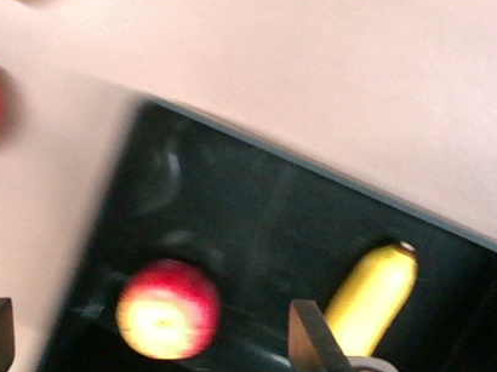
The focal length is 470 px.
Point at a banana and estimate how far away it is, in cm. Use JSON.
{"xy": [372, 297], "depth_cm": 35.2}
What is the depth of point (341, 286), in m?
0.394
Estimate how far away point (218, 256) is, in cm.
40.8
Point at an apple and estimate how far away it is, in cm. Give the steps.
Pixel: (167, 308)
Edge pixels: (121, 291), (215, 331)
Apparent size = sqrt((215 - 121)^2 + (331 - 291)^2) = 102 px
Physical size ≈ 8.0 cm
Depth = focal length * physical size / apparent size = 470 * 8.0 / 102 = 36.9 cm
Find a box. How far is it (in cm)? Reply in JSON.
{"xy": [274, 215], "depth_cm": 39.3}
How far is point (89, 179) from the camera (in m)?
0.418
